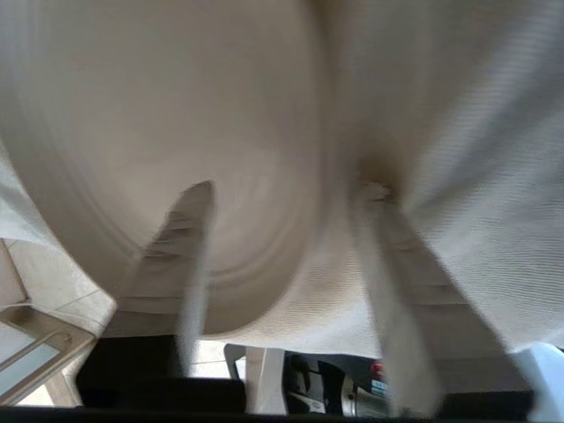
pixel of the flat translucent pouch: Not in this picture
plate position in the image: (x=140, y=117)
point (x=102, y=158) observed depth: 0.198 m
